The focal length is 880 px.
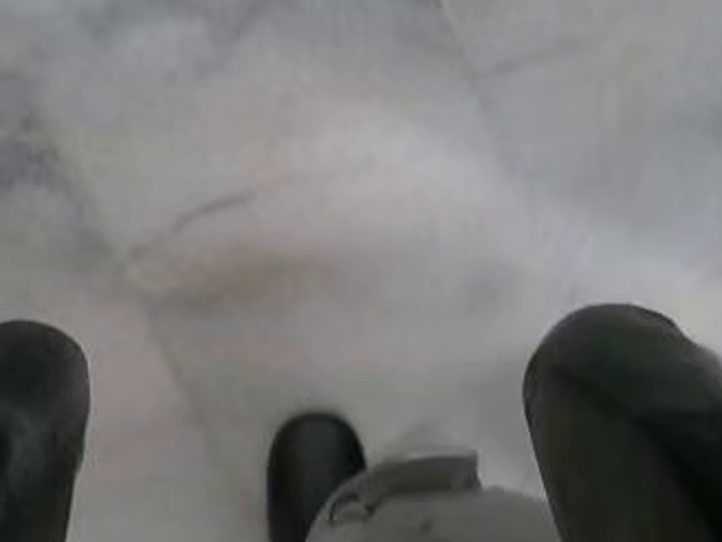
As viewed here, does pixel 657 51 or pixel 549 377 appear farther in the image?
pixel 657 51

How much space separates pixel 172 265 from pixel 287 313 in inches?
3.31

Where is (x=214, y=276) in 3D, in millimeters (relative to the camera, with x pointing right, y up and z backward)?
(-100, -4, -599)

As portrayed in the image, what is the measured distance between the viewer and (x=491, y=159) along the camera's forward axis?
2.062ft

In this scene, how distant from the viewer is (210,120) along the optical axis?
601mm

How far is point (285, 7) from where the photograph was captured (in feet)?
2.00

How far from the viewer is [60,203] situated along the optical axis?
1.919ft

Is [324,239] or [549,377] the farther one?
[324,239]

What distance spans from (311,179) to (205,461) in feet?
0.67

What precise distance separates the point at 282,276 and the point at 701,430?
0.54 m

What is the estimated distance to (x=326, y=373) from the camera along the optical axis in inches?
23.90

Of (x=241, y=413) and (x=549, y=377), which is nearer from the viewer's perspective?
(x=549, y=377)

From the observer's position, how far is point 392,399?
61.3 centimetres

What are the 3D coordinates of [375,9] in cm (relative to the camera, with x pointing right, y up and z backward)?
(0.8, 17.5, -62.0)

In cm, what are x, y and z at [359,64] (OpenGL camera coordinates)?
(-0.3, 13.8, -61.6)

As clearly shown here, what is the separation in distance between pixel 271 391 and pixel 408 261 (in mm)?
128

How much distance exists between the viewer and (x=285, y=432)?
602 millimetres

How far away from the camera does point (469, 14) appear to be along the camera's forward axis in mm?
635

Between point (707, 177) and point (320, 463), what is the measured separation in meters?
0.34

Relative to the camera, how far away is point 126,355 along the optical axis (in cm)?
58.9

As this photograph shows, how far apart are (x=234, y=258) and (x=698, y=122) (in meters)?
0.34
